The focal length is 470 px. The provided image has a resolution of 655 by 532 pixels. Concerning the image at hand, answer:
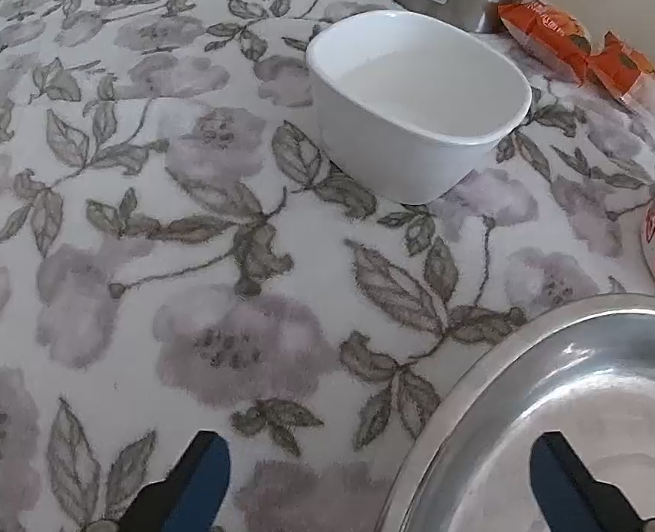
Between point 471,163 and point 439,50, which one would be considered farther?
point 439,50

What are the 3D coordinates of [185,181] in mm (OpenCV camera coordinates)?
(-75, -46, 236)

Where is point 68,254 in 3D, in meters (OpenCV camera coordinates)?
(-0.131, -0.009, 0.207)

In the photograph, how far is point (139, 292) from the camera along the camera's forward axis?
201mm

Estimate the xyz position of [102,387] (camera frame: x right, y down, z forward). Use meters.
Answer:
(-0.098, 0.049, 0.176)

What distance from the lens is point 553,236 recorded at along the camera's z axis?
0.802ft

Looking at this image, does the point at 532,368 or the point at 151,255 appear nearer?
the point at 532,368

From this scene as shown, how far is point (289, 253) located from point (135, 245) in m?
0.076

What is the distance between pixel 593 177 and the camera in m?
0.278

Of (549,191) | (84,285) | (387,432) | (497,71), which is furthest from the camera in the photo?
(549,191)

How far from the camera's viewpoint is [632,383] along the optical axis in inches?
6.46

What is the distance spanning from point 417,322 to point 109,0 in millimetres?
393

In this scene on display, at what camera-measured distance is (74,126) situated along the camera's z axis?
252 mm

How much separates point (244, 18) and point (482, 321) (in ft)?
0.953

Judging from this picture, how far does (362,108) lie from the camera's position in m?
0.191

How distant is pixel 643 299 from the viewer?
15.1cm

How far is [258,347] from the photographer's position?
19.4 cm

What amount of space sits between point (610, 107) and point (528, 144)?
0.411ft

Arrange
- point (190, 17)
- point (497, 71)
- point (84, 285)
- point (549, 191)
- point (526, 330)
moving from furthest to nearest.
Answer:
point (190, 17) → point (549, 191) → point (497, 71) → point (84, 285) → point (526, 330)

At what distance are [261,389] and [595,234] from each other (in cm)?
21.5

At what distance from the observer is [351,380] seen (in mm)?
190

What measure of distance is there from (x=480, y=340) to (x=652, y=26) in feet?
1.526
